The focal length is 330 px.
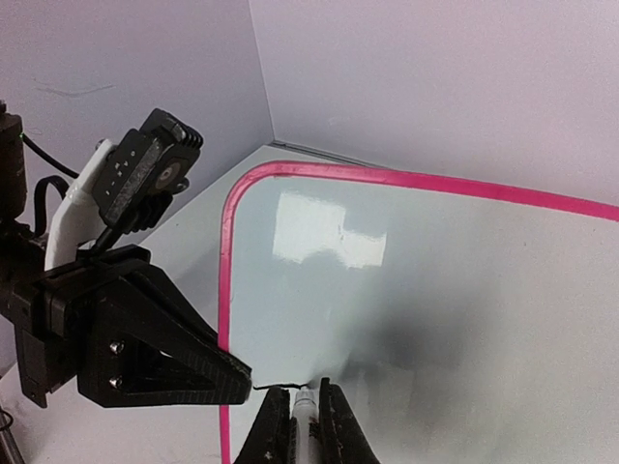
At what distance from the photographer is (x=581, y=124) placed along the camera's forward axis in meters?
0.335

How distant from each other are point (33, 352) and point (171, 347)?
6.6 cm

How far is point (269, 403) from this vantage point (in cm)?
8.1

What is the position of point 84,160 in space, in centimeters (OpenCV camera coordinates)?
(-33.2, -10.9, 42.4)

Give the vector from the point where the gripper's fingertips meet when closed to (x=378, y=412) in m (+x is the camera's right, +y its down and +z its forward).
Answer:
(0.031, 0.027, 0.035)

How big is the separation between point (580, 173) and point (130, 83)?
2.329 feet

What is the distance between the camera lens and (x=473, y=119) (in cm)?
44.9

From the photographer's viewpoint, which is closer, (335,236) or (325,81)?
(335,236)

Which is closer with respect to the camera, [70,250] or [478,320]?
[478,320]

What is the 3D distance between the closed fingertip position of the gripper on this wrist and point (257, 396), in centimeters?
6.4

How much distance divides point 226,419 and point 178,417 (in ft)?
0.670

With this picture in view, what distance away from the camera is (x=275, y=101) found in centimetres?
68.3

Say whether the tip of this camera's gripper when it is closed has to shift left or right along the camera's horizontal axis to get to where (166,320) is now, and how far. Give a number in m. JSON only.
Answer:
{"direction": "left", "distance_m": 0.064}

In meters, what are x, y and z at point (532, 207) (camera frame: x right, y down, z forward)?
(0.084, -0.009, 0.102)

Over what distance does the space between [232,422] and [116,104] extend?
0.483m

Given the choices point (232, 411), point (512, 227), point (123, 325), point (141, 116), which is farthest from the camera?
point (141, 116)

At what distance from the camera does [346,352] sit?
0.132m

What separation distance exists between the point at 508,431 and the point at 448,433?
2.8 cm

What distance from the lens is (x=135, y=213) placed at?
14.1 centimetres

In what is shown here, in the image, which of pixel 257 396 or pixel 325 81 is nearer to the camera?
pixel 257 396

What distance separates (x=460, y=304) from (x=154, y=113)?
0.151 meters

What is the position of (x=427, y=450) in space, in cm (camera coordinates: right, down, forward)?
(5.7, 10.0, 12.3)

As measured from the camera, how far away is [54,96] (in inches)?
13.75

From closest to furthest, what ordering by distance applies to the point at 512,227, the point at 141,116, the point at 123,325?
the point at 512,227
the point at 123,325
the point at 141,116

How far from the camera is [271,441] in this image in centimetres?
6.3

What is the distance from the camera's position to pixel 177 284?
45.1 centimetres

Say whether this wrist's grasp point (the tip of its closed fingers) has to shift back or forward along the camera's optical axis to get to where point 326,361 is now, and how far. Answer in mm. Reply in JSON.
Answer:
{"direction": "forward", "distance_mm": 41}
